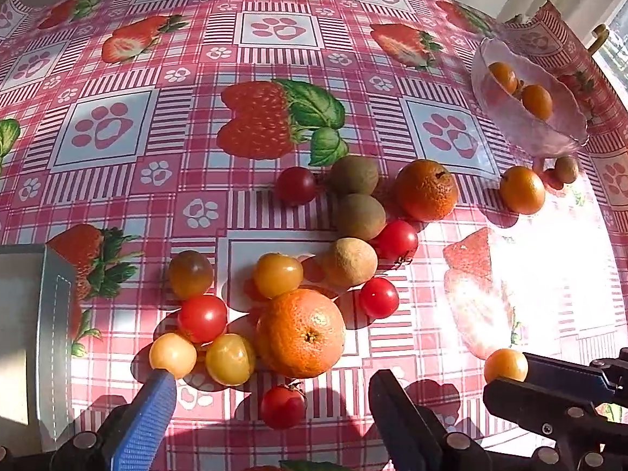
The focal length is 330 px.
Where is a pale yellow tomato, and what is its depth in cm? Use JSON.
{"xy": [173, 355], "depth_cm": 14.5}
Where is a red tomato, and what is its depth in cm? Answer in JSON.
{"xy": [283, 406], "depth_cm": 14.1}
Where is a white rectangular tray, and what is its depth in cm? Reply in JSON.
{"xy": [51, 328], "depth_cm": 13.5}
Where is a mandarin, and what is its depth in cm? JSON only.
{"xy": [302, 332], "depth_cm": 13.5}
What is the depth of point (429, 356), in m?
0.17
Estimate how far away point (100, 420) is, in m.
0.15
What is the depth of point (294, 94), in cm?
21.1
